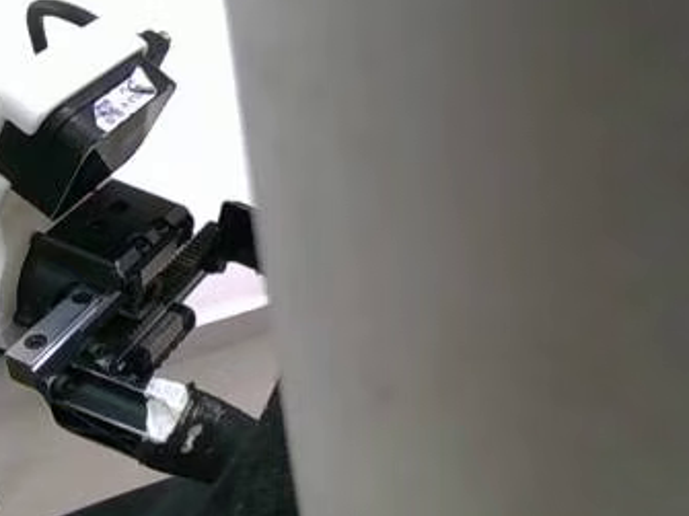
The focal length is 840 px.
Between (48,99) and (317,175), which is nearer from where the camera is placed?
(317,175)

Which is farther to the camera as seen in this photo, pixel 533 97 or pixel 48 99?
pixel 48 99

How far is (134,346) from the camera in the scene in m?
0.250

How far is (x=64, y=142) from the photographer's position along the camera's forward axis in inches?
8.25

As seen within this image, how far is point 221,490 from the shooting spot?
0.252 ft

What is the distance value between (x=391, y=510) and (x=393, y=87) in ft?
0.096

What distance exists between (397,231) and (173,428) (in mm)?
189

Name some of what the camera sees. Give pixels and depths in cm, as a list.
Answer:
- leg [630, 243]: 4.2 cm

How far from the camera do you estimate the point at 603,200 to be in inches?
1.64

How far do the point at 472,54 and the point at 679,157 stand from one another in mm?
12

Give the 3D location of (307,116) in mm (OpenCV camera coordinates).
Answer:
(-2, -9, 51)

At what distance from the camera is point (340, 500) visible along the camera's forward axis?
0.061m

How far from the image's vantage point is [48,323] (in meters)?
0.237

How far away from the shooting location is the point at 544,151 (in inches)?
1.64

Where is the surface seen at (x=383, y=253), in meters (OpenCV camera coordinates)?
(0.003, 0.000, 0.050)

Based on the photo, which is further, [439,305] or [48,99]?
[48,99]

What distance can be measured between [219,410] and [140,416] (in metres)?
0.020

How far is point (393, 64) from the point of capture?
0.045 meters
